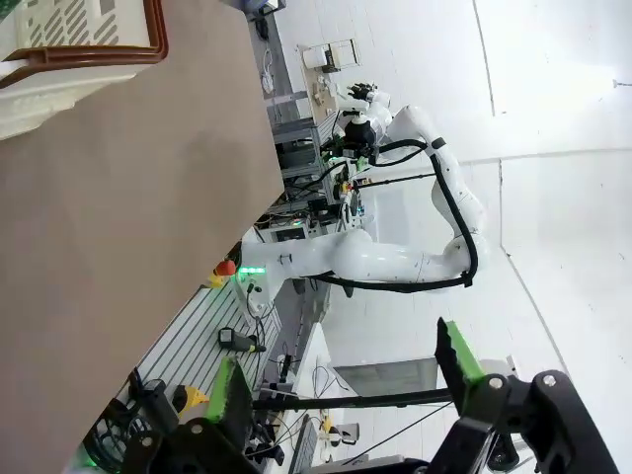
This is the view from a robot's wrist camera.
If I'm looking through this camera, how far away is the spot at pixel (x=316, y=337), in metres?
It's 1.382m away.

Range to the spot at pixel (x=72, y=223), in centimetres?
It's 34.9cm away.

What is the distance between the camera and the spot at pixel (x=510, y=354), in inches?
Around 103.4in.

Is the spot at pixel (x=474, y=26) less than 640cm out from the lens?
yes

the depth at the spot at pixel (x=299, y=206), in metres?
The spot at pixel (x=299, y=206) sits about 2.764m away.

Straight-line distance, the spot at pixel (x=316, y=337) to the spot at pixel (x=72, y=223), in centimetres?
About 112.8cm.

